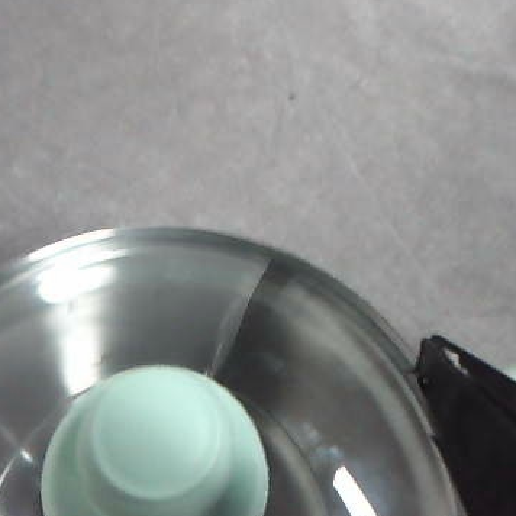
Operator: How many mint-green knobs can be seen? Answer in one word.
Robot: One
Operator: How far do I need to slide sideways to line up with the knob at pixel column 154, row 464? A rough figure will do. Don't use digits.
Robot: left by one centimetre
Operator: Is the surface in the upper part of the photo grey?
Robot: Yes, it is grey.
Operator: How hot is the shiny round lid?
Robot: I can't tell how hot the lid is from a photo.
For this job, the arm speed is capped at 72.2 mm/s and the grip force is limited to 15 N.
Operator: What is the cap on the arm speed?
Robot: The arm speed is capped at 72.2 mm/s.
